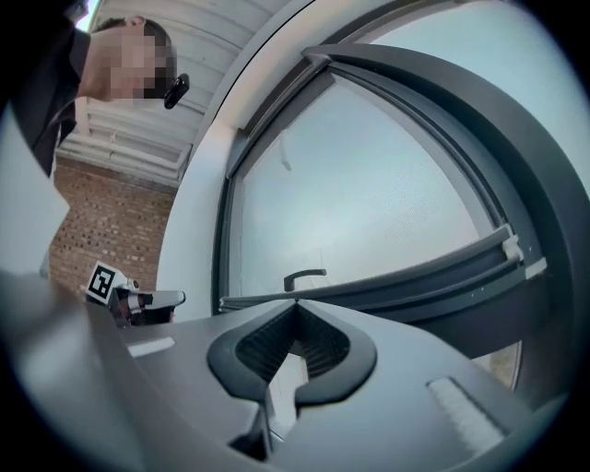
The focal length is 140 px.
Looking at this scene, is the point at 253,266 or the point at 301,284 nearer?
the point at 301,284

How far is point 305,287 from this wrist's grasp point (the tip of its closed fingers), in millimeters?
216

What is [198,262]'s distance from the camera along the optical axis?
1.811ft

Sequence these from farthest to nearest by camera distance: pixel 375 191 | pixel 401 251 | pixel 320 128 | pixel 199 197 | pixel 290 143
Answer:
pixel 199 197 > pixel 290 143 > pixel 320 128 > pixel 375 191 > pixel 401 251

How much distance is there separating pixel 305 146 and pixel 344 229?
336mm

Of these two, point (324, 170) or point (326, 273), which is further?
point (324, 170)

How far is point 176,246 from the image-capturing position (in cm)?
50.2

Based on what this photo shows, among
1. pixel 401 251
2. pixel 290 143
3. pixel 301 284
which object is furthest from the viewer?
pixel 290 143

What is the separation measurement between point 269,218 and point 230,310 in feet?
1.204

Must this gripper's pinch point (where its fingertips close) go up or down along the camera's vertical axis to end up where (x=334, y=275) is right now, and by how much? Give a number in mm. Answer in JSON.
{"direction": "down", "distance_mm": 38}

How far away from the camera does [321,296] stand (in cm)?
21.2

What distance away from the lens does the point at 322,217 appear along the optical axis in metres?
0.329

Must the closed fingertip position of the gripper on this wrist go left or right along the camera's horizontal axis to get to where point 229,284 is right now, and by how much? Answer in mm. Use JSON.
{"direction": "left", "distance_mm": 295}

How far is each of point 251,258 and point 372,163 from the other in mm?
522

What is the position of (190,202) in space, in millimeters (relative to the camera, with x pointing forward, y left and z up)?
(613, 566, 150)

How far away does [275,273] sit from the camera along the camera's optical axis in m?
0.413

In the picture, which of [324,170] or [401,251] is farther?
[324,170]

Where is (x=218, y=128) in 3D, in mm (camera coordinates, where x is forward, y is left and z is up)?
(922, 682, 871)

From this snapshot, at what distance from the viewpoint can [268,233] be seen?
0.482m

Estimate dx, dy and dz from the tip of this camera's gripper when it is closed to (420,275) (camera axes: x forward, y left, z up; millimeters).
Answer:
(17, -146, 3)

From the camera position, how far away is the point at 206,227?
0.640m

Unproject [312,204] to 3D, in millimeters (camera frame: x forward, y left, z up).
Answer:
(362, -36, 71)

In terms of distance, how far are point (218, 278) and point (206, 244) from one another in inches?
7.23

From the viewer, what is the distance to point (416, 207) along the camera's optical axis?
0.616 ft

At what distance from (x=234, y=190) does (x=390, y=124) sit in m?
0.776

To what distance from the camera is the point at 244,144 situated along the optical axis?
103.2 cm

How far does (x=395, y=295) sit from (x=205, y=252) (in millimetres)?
723
